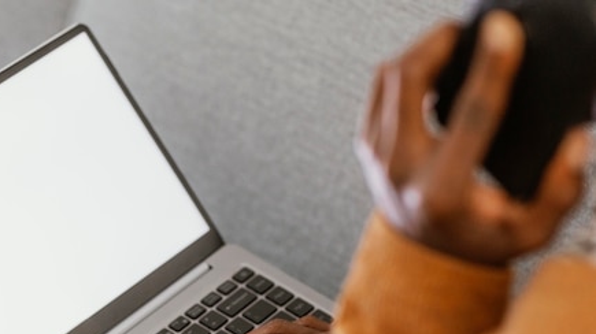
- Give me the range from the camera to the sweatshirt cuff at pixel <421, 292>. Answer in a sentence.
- It's about 3.4 ft away.
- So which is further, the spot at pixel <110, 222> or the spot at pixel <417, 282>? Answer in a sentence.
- That would be the spot at pixel <110, 222>.
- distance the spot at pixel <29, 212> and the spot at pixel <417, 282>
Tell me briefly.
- Somewhere around 1.5 ft.
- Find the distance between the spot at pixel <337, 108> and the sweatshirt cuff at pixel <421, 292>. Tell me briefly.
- 1.6 ft or so.
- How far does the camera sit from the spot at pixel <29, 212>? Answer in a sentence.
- The camera is 4.6 ft from the spot at pixel <29, 212>.
